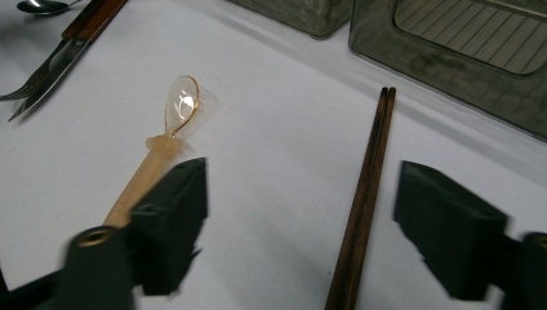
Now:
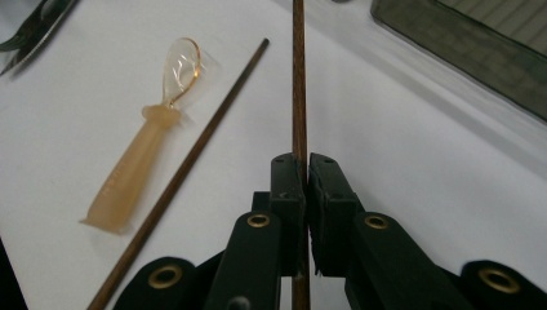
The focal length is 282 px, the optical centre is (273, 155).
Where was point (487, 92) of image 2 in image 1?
[459, 105]
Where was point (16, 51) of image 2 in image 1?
[24, 98]
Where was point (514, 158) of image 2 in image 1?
[492, 159]
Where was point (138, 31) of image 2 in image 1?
[140, 74]
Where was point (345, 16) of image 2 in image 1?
[326, 50]
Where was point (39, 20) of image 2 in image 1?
[47, 71]
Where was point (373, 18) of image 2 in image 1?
[351, 50]
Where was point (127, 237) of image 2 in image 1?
hidden
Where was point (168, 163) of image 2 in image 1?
hidden
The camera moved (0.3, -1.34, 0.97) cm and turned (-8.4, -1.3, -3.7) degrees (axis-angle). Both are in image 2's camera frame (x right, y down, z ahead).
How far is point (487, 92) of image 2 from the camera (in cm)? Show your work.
In image 1: (459, 105)
Lens distortion: small
With the camera's turn undone = (459, 105) rotated by (8.4, 1.3, 3.7) degrees = (479, 73)
Disparity in y = 73 - 92 = -19 px
Pixels from centre = 73 - 155 = -82 px
Depth = (focal length * move down - pixels from centre * move ahead) / disparity = (282 * (-1.34) - (-82) * 0.97) / (-19) = (-377.88 - (-79.54)) / (-19) = -298.34 / (-19) = 15.7 cm
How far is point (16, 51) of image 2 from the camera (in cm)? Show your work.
In image 1: (24, 98)
Lens distortion: small
With the camera's turn undone = (24, 98) rotated by (8.4, 1.3, 3.7) degrees = (30, 38)
Disparity in x = 30 - 16 = 14 px
Pixels from centre = 30 - 273 = -243 px
Depth = (focal length * move right - pixels from centre * move ahead) / disparity = (282 * 0.3 - (-243) * 0.97) / 14 = (84.6 - (-235.71)) / 14 = 320.31 / 14 = 22.9 cm
